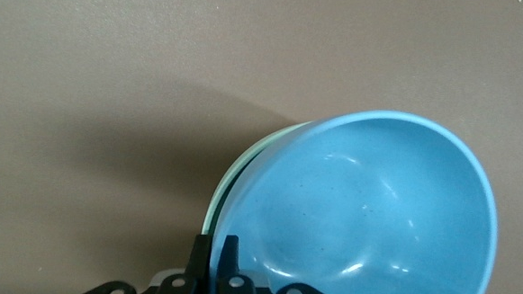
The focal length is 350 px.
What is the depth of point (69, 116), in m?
0.199
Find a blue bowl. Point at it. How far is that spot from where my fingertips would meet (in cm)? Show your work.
Where the fingertips would meet: pixel (215, 257), depth ≈ 16.4 cm
Blue bowl: pixel (367, 207), depth ≈ 17.7 cm
Ahead = object depth - fingertip depth = 17.7 - 16.4 = 1.3 cm
Right of the fingertips ≈ 7.7 cm
Down from the fingertips ≈ -2.0 cm
Straight-line distance = √(ahead² + right² + down²) = √(1.3² + 7.7² + (-2.0)²) = 8.1 cm
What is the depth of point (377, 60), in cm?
23.1
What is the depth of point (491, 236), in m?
0.154
